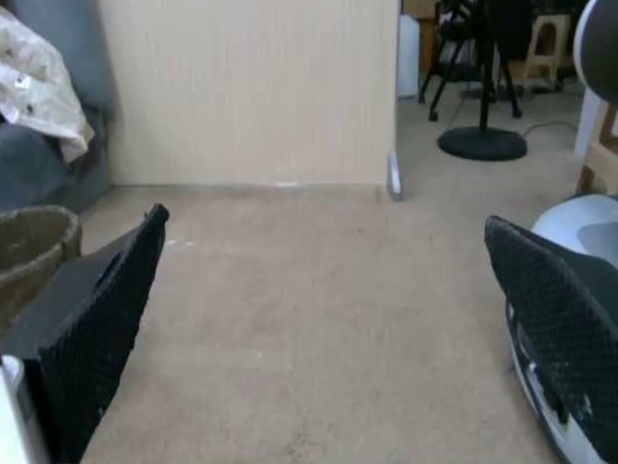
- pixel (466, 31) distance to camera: 2.31 meters
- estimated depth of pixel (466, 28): 2.31 meters
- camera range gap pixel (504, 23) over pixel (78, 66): 0.66 meters
